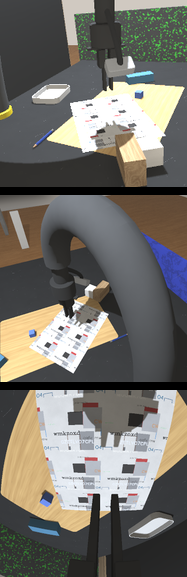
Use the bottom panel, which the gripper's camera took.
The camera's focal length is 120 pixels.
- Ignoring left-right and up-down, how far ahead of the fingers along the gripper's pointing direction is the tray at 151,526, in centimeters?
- 9.6 centimeters
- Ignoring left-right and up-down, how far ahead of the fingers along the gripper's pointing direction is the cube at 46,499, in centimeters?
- 6.7 centimeters
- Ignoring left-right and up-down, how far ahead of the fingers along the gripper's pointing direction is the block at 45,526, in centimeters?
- 6.1 centimeters
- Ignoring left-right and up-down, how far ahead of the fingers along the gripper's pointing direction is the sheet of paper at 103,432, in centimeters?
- 8.8 centimeters
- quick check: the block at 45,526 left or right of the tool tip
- left
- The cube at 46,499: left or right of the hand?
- left
